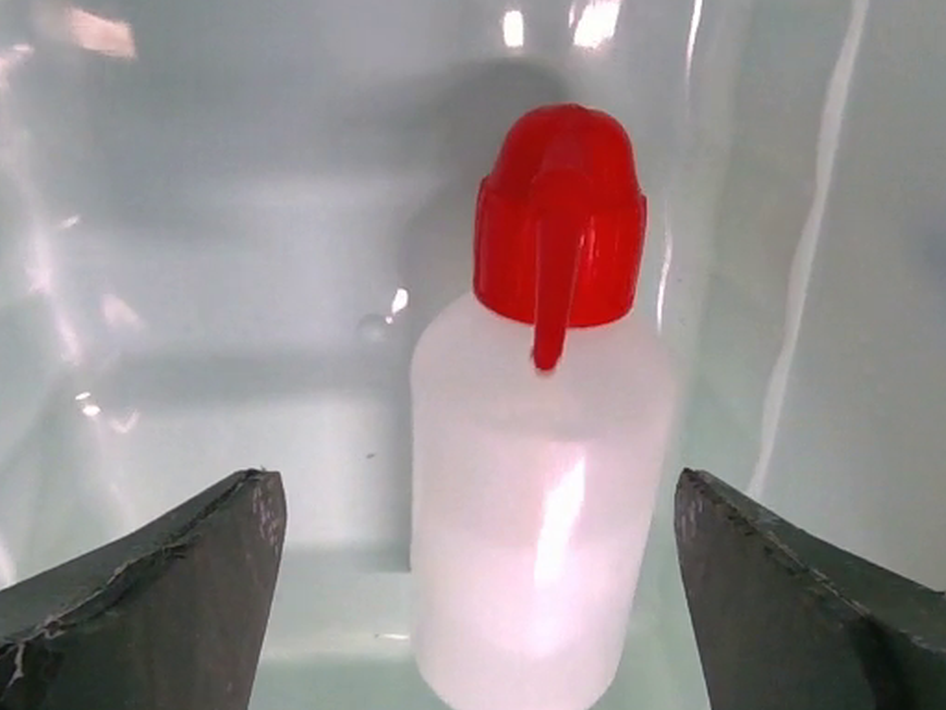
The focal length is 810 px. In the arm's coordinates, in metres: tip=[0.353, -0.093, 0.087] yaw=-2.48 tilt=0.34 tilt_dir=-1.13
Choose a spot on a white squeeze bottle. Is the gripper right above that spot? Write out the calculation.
White squeeze bottle: at (542, 378)
Going straight down, the gripper lands at: (471, 427)
Offset right in the picture: about 0.015 m
Offset up in the picture: about 0.008 m
Picture right, in the arm's axes = (cos(yaw), sin(yaw)) = (cos(-2.48), sin(-2.48)) = (-0.789, -0.614)
Picture up, in the arm's axes = (-sin(yaw), cos(yaw)) = (0.614, -0.789)
Move = offset right * picture right + offset up * picture up = 0.015 * (-0.789, -0.614) + 0.008 * (0.614, -0.789) = (-0.007, -0.016) m
Goal = tip + move = (0.353, -0.093) + (-0.007, -0.016) = (0.346, -0.109) m
Distance to move = sqrt((-0.007)^2 + (-0.016)^2) = 0.017 m
Lined up (within 0.02 m)? 0.017 < 0.02, so yes
